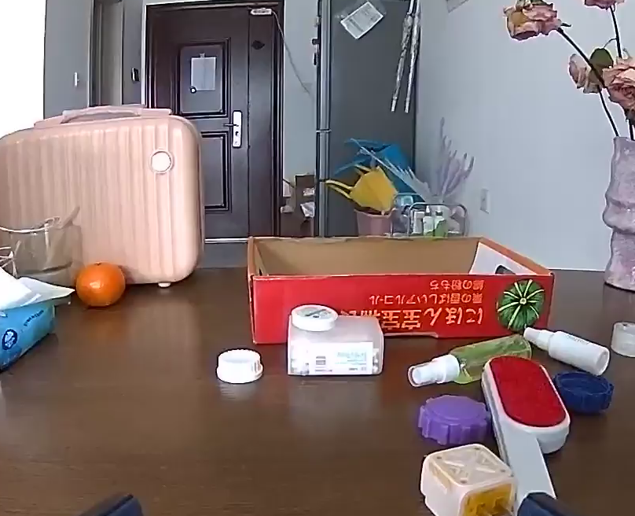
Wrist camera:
### The green spray bottle seen at (x=472, y=358) or the purple cap seen at (x=453, y=418): which one is nearer the camera? Reply in plain English.
Of the two, the green spray bottle seen at (x=472, y=358) and the purple cap seen at (x=453, y=418), the one nearest the camera is the purple cap.

### depth of the red cardboard box seen at (x=397, y=302)
Reply in plain English.
The red cardboard box seen at (x=397, y=302) sits 23.3 inches from the camera.

### which one closer to camera, the white spray bottle seen at (x=567, y=347) or the blue cap seen at (x=585, y=392)? Reply in plain English.
Depth-wise, of the white spray bottle seen at (x=567, y=347) and the blue cap seen at (x=585, y=392), the nearer is the blue cap.

### What is the depth value of the cream plug cube seen at (x=466, y=485)? Reply in plain English.
The z-distance from the camera to the cream plug cube seen at (x=466, y=485) is 11.5 inches.

